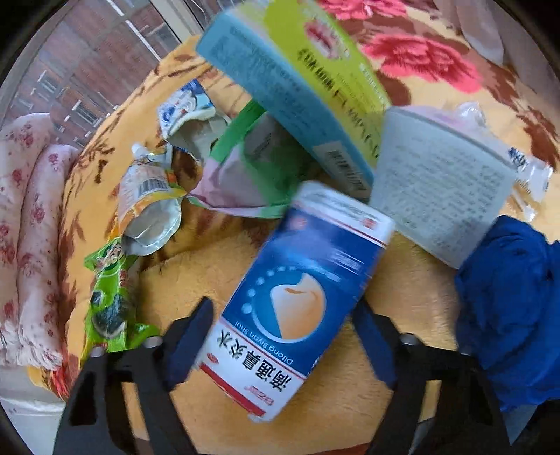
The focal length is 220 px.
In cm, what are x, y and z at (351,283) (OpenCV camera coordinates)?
(2.9, 1.7, 8.6)

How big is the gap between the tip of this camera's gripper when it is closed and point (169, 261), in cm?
10.2

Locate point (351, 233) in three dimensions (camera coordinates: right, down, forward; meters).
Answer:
(0.031, -0.004, 0.092)

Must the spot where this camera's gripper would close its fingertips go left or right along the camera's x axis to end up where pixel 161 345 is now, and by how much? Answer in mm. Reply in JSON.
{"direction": "left", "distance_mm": 48}

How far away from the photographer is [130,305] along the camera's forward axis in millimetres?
134

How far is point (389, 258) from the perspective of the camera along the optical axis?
0.366ft

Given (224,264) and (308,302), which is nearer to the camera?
(308,302)

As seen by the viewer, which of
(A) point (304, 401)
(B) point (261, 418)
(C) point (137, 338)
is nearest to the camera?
(B) point (261, 418)

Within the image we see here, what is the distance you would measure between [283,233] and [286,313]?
0.04 metres

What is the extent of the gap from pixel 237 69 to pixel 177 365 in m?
0.13

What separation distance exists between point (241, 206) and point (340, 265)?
0.195 feet

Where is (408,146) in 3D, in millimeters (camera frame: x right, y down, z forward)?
(51, -39, 69)

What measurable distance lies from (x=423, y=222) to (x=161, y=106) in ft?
0.82

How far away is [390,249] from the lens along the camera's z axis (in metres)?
0.11

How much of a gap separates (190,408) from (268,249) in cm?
14.0

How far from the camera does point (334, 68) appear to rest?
0.08 meters

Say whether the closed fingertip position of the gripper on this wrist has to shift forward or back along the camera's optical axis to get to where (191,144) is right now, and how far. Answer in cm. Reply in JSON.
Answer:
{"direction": "forward", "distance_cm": 4.1}

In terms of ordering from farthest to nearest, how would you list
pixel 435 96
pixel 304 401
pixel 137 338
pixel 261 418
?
pixel 435 96
pixel 137 338
pixel 304 401
pixel 261 418

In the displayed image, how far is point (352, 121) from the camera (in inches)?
3.63

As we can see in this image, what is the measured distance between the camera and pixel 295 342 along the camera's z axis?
3.29 inches

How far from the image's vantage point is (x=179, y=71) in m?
0.28

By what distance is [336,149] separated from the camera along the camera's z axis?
4.05 inches

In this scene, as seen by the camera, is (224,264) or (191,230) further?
(191,230)

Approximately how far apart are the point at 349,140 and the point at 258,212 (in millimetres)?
60

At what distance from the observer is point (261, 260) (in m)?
0.10

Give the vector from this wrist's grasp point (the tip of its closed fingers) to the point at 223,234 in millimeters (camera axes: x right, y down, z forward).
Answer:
(-47, -43, 35)
